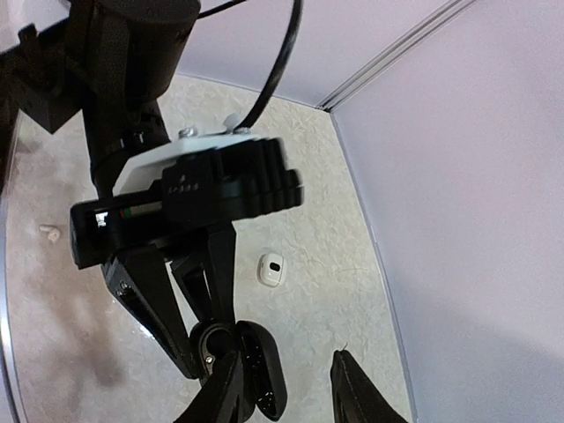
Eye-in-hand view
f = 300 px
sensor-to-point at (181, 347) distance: 5.4 inches
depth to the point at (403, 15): 21.6 inches
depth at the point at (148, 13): 4.4 inches
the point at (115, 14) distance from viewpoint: 4.0 inches
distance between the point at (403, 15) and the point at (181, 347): 28.9 inches
